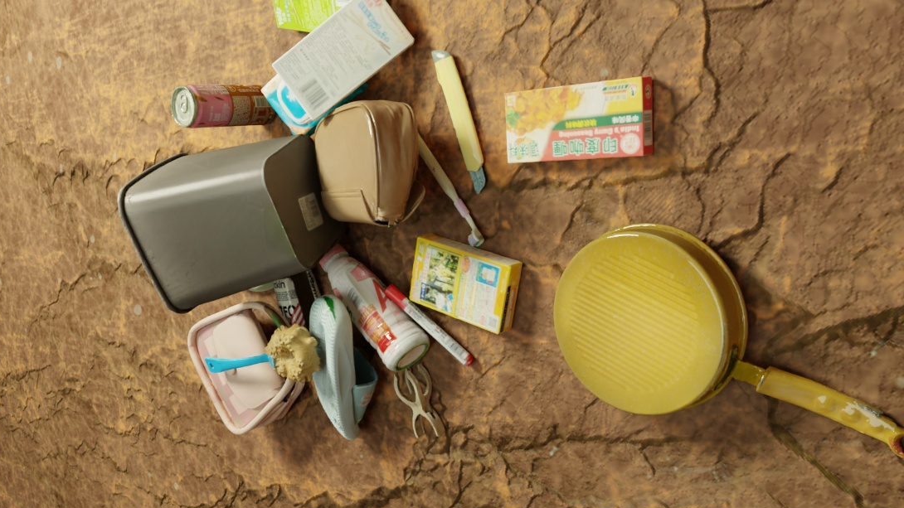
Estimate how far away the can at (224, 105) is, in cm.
107.0
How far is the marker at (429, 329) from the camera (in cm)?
97.6
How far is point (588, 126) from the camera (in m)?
0.79
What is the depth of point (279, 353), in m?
1.06
